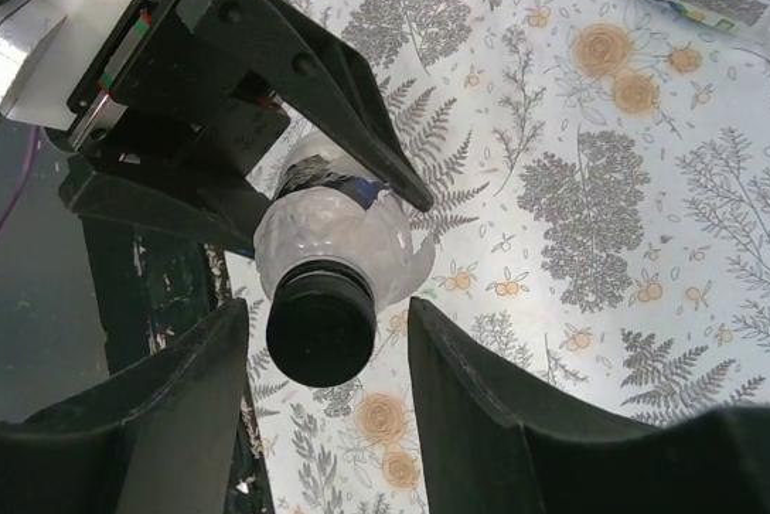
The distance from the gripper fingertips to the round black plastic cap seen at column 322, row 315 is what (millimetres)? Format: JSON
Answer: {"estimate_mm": 2}
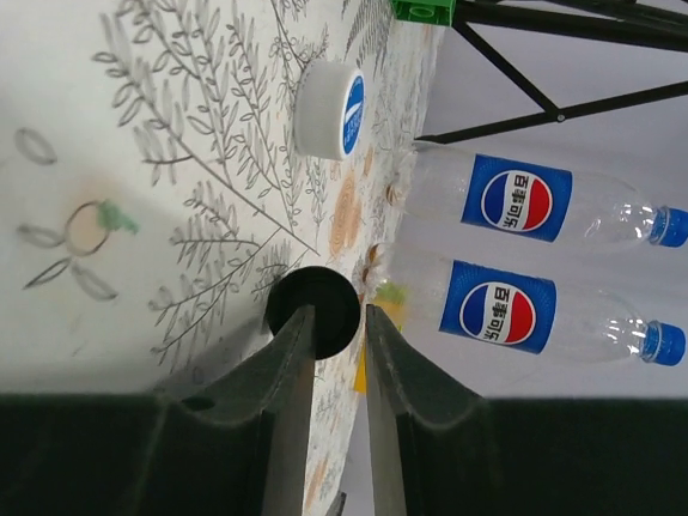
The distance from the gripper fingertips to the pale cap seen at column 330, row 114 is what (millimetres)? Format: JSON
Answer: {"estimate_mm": 62}
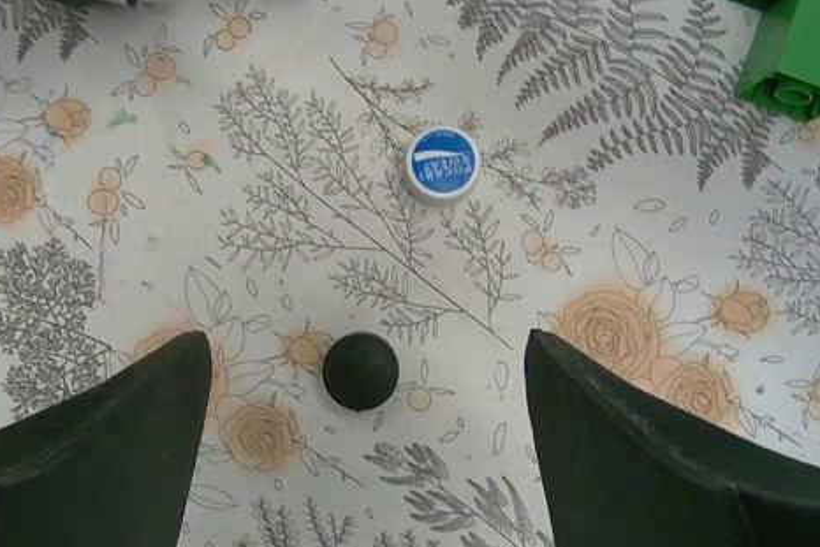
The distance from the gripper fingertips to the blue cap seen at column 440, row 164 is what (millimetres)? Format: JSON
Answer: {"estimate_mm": 132}
